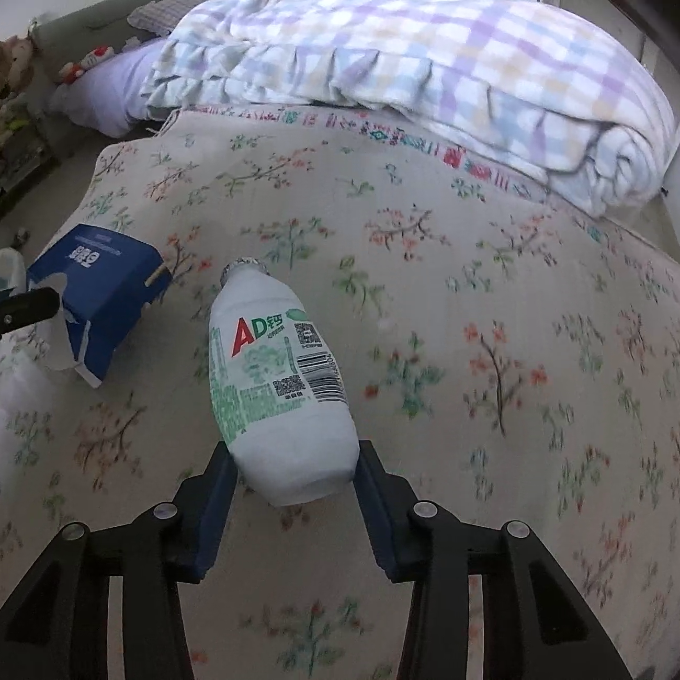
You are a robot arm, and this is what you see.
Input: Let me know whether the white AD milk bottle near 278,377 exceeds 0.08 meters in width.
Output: no
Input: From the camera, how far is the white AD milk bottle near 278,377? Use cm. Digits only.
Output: 10.7
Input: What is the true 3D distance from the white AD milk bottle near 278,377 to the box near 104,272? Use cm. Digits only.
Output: 10.2
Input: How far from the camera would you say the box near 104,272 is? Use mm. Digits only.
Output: 131
